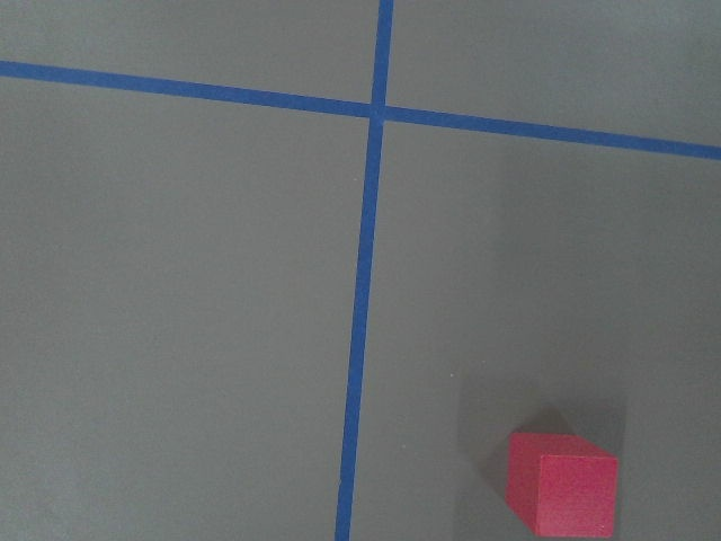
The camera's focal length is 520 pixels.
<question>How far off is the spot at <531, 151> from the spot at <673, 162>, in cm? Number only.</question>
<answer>10.8</answer>
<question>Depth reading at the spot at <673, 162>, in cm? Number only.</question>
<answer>38.2</answer>
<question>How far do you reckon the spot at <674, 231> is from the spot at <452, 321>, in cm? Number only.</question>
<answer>17.8</answer>
